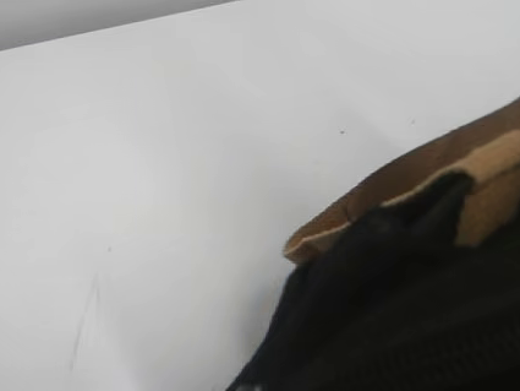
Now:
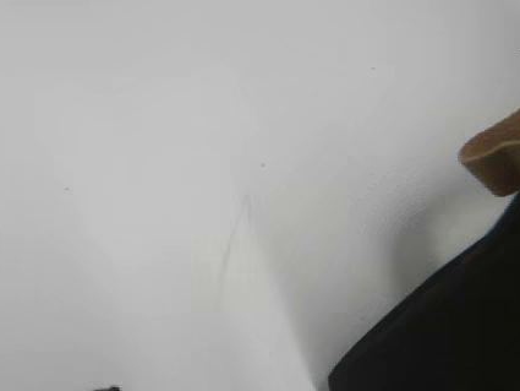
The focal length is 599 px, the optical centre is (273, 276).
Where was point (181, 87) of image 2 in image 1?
[31, 162]
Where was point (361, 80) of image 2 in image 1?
[206, 146]
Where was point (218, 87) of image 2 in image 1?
[68, 160]
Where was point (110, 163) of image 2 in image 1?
out of view
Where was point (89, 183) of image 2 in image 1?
out of view
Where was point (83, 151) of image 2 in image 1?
out of view
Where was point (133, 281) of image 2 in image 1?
out of view
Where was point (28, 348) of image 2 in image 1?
out of view
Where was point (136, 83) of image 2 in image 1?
out of view
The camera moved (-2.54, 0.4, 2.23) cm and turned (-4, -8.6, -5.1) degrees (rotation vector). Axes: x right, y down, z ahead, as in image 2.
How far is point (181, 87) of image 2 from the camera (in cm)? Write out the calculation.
In image 1: (31, 162)
Lens distortion: small
Without the rotation = (31, 162) rotated by (4, 8.6, 5.1) degrees = (140, 108)
Disparity in x = 140 - 181 = -41 px
Pixels from centre = 140 - 273 = -133 px
Depth = (focal length × move right - pixels from centre × move ahead) / disparity = (599 × (-2.54) - (-133) × 2.23) / (-41) = (-1521.46 - (-296.59)) / (-41) = -1224.87 / (-41) = 29.9 cm
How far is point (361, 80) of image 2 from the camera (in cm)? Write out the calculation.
In image 1: (206, 146)
Lens distortion: small
Without the rotation = (206, 146) rotated by (4, 8.6, 5.1) degrees = (310, 101)
Disparity in x = 310 - 361 = -51 px
Pixels from centre = 310 - 273 = 37 px
Depth = (focal length × move right - pixels from centre × move ahead) / disparity = (599 × (-2.54) - 37 × 2.23) / (-51) = (-1521.46 - 82.51) / (-51) = -1603.97 / (-51) = 31.5 cm
